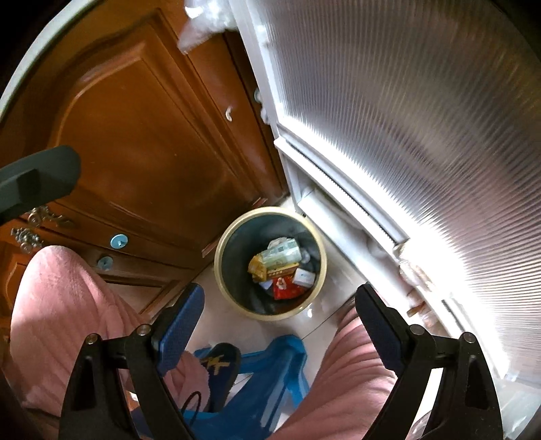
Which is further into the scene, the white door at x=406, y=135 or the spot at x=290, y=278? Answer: the spot at x=290, y=278
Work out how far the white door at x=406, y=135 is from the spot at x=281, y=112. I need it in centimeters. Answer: 17.1 cm
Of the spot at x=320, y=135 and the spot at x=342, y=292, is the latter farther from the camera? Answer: yes
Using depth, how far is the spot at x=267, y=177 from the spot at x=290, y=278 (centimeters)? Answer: 27.9 cm
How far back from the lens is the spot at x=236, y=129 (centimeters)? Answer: 31.6 cm
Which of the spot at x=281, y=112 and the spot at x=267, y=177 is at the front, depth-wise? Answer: the spot at x=281, y=112
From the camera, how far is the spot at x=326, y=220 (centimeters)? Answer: 54.0 cm
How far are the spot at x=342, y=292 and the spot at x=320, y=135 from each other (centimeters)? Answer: 49.5 cm
